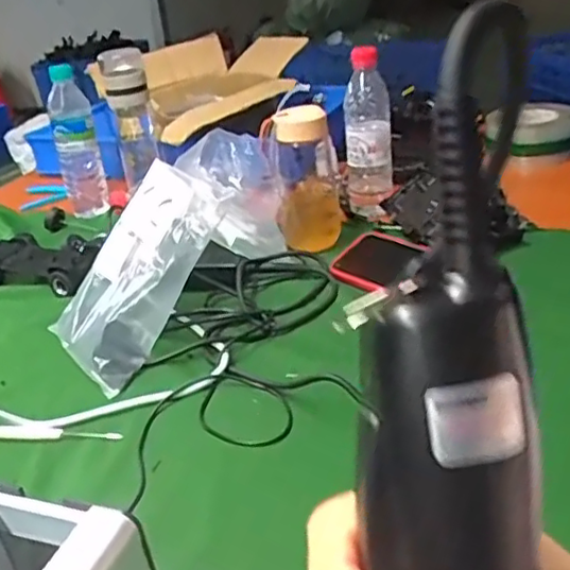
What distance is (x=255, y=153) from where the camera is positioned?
0.92m

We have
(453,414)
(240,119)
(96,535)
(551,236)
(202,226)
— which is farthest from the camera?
(240,119)

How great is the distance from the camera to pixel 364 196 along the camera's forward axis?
0.96 meters

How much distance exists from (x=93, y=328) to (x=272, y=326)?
181mm

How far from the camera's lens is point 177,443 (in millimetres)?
550

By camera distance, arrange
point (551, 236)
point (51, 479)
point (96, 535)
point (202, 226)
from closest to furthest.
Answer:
point (96, 535) → point (51, 479) → point (202, 226) → point (551, 236)

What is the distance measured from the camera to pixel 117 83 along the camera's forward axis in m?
1.05

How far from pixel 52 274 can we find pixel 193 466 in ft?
1.27

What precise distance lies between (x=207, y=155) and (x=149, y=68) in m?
0.74

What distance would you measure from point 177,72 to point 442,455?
1500mm

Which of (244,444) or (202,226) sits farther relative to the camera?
(202,226)

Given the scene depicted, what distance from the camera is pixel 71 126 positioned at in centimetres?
101.8

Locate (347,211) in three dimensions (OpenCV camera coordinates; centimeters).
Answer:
(9.0, -10.5, 96.3)

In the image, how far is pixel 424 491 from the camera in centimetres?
15.6

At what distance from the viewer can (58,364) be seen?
0.69 m

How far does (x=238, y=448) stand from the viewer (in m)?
0.55

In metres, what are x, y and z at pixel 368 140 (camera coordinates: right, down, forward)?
(0.113, -0.195, 0.914)

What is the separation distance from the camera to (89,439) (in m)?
0.57

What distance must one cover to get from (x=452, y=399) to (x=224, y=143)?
2.722 feet

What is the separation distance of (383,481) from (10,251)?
0.84m

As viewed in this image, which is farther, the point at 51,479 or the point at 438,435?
the point at 51,479

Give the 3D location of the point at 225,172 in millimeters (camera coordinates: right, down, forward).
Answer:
(-83, -156, 932)
